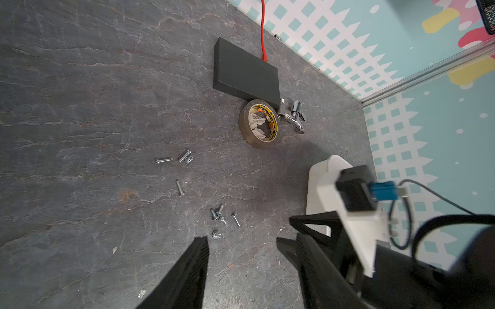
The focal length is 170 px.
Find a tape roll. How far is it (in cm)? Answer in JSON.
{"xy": [258, 118], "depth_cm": 37.6}
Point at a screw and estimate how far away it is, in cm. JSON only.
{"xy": [215, 235], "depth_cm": 26.9}
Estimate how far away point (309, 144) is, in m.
0.469
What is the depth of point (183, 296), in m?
0.067
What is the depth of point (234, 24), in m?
0.419
